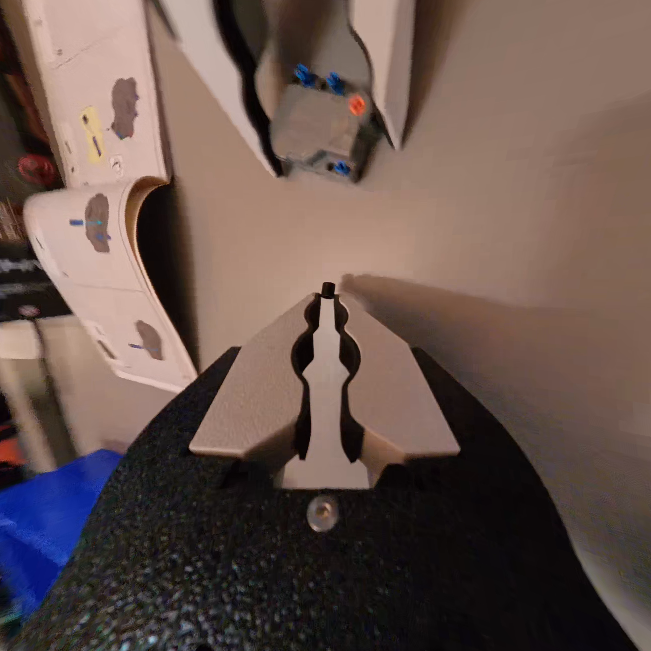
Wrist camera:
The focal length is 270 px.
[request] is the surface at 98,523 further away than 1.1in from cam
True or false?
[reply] True.
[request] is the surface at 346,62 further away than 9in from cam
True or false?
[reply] False.
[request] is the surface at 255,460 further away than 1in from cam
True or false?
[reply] True.
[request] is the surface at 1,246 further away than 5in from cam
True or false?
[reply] True.
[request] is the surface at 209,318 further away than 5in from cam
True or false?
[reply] True.
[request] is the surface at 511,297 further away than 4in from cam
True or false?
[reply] True.
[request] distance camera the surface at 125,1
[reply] ~7in.
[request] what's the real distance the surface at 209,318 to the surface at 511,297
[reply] ~8in.
